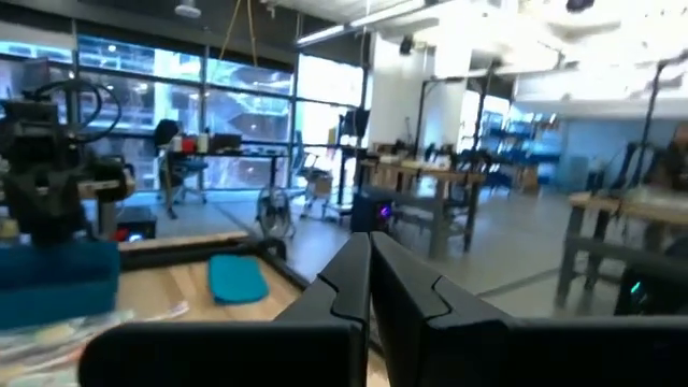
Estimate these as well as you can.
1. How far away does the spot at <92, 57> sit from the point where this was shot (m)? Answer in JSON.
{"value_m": 4.084}
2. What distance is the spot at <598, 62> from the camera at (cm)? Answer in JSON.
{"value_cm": 456.9}
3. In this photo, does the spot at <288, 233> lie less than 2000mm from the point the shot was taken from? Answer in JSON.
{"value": false}
